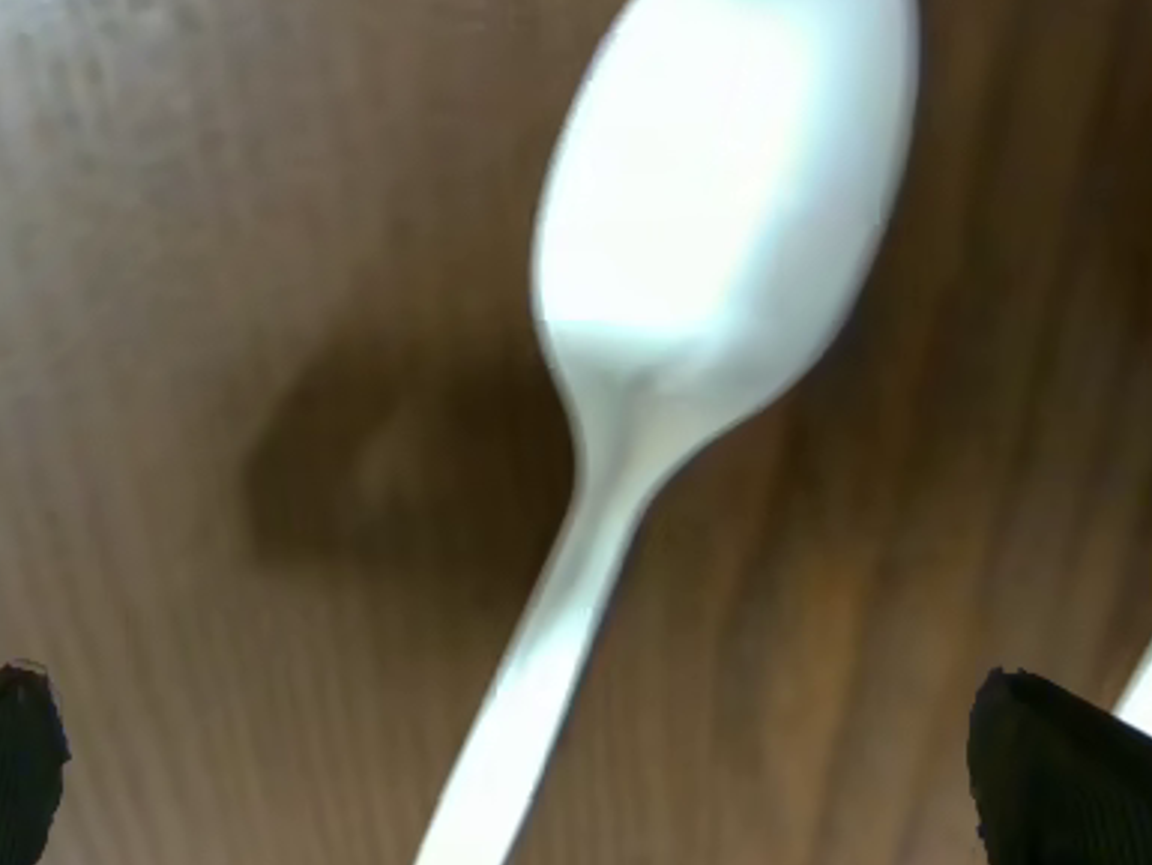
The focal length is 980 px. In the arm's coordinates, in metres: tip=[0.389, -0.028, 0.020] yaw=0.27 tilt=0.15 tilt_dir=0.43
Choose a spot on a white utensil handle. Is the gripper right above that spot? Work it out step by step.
White utensil handle: at (528, 704)
Spot straight below the gripper: (460, 545)
Error right in the picture ≈ 0.008 m
Error up in the picture ≈ -0.026 m
Picture right, in the arm's axes = (cos(yaw), sin(yaw)) = (cos(0.27), sin(0.27)) = (0.964, 0.267)
Picture up, in the arm's axes = (-sin(yaw), cos(yaw)) = (-0.267, 0.964)
Move = error right × picture right + error up × picture up = 0.008 × (0.964, 0.267) + (-0.026) × (-0.267, 0.964) = (0.015, -0.023) m
Goal = tip + move = (0.389, -0.028) + (0.015, -0.023) = (0.404, -0.051) m
Length of the move = √(0.015² + (-0.023)²) = 0.027 m
Lined up (within 0.02 m)? 0.027 ≥ 0.02, so no
